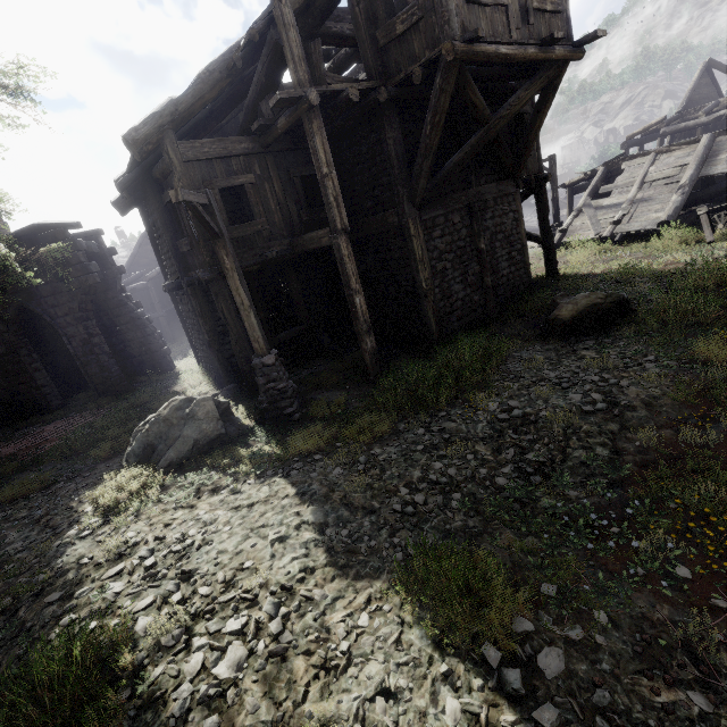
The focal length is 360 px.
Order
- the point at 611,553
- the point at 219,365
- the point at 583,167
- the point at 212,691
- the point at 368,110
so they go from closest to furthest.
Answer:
the point at 212,691
the point at 611,553
the point at 368,110
the point at 219,365
the point at 583,167

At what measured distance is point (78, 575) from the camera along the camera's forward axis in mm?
4969

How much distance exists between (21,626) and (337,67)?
634 inches

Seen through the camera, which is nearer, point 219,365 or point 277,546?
point 277,546

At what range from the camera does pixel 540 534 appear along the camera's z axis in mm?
4375

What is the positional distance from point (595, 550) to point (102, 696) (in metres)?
5.11

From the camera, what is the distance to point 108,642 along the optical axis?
3.87 metres

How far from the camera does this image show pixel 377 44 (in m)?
8.52

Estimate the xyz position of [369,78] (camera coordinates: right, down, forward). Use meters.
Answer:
(0.15, -6.90, 8.82)

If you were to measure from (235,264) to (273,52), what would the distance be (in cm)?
460

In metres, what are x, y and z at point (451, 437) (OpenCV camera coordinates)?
(1.51, 1.28, 6.25)

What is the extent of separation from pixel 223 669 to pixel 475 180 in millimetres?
12343

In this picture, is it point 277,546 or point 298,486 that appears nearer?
point 277,546

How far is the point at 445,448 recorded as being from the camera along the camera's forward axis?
629 cm

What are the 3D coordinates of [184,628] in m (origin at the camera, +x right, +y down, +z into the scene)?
(-1.89, 2.80, 3.84)

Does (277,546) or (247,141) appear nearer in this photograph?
(277,546)

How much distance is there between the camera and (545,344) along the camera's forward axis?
9.05m

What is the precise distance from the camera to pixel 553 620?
3426mm

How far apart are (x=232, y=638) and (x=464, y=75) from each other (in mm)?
10674

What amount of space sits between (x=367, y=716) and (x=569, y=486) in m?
3.49

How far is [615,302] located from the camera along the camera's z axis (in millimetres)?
8891

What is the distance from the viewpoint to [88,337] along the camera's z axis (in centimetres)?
1423

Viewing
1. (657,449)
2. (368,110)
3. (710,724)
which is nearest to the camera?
(710,724)
